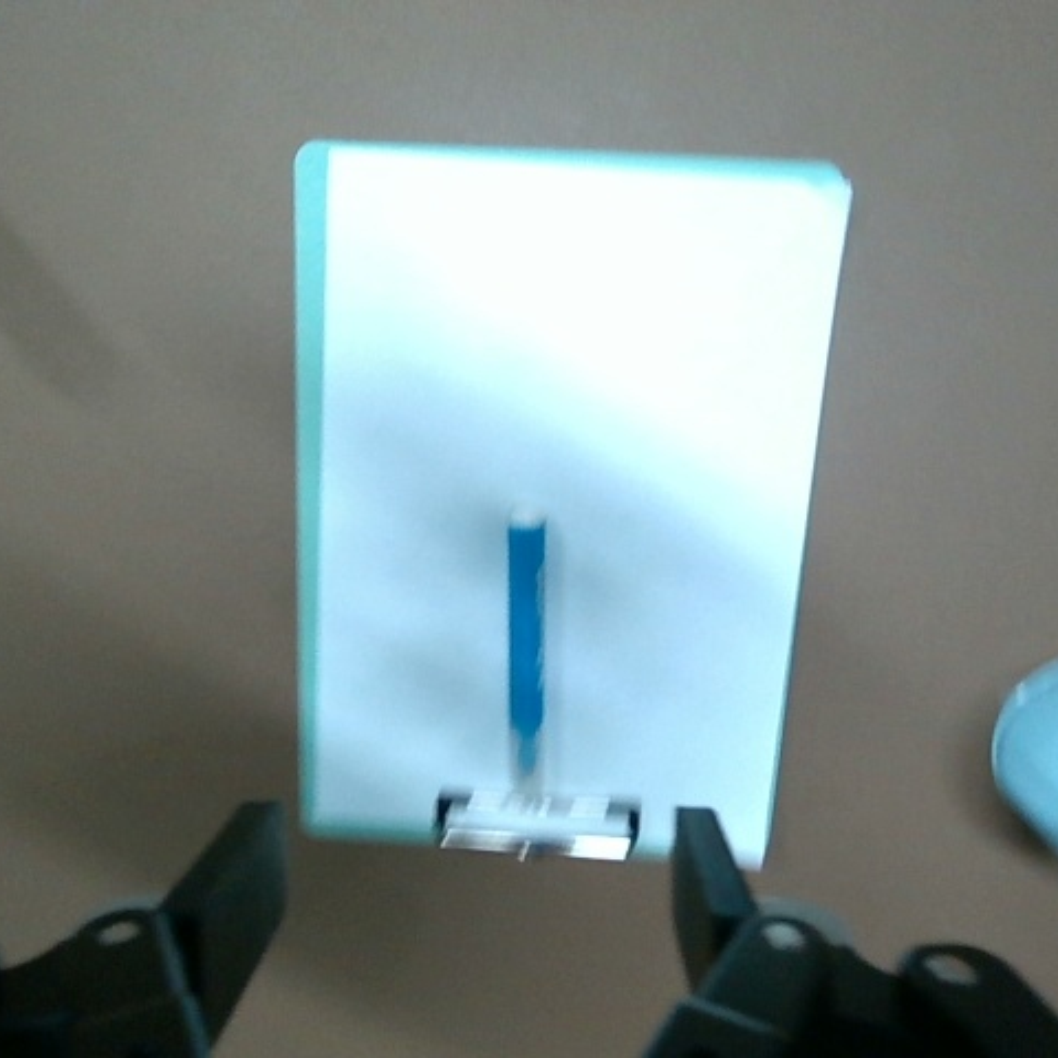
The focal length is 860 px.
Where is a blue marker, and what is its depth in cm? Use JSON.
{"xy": [527, 527], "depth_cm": 36.8}
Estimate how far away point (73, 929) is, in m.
0.425
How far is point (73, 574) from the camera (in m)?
0.386
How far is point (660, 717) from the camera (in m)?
0.389
